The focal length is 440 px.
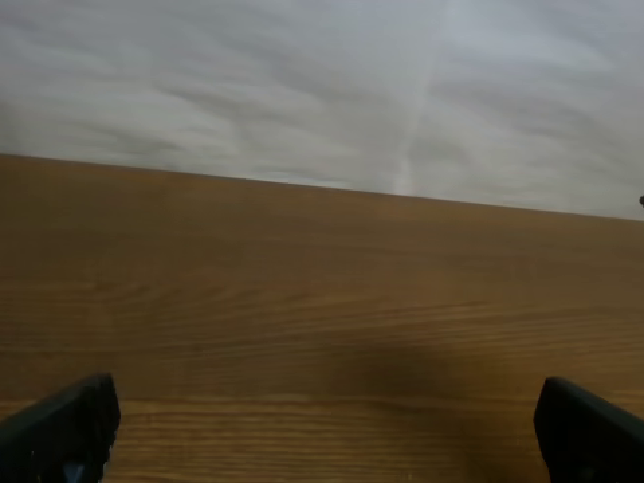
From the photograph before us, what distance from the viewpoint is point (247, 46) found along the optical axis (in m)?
0.537

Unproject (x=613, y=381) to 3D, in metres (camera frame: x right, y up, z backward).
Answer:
(0.265, -0.127, -0.389)

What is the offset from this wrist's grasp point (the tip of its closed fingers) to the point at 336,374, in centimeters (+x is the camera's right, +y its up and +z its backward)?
(1.1, -6.7, -23.9)

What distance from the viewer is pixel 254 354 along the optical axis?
33.8cm

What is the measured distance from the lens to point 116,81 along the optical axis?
0.534m

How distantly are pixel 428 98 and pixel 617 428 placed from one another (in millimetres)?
593

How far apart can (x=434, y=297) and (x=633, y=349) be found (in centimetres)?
20.9

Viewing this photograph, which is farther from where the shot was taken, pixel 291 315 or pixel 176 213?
pixel 176 213

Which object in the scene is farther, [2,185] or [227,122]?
[227,122]

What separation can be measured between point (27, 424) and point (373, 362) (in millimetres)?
304

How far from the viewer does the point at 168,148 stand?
59.0 centimetres

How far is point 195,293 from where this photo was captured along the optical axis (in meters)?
0.388

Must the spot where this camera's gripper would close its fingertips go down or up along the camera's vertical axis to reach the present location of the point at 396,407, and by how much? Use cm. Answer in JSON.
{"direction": "down", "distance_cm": 8.6}

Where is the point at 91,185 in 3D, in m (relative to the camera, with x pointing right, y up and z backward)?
(-0.276, 0.067, -0.519)

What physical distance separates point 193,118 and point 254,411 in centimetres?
41.4

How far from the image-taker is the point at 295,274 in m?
0.442

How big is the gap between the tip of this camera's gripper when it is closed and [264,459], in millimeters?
199

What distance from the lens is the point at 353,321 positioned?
0.396 metres

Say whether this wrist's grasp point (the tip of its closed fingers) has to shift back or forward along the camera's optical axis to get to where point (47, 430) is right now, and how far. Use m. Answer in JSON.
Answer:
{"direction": "back", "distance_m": 0.019}

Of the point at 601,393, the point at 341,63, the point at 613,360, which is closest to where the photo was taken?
the point at 601,393

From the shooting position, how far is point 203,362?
322 millimetres

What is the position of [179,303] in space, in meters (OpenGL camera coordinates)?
(-0.122, -0.053, -0.371)

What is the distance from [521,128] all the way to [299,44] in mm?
352

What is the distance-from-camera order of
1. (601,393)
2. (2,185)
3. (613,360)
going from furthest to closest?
(2,185) > (613,360) > (601,393)

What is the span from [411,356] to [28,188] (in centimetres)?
45.0

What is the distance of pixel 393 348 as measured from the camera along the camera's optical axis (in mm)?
375
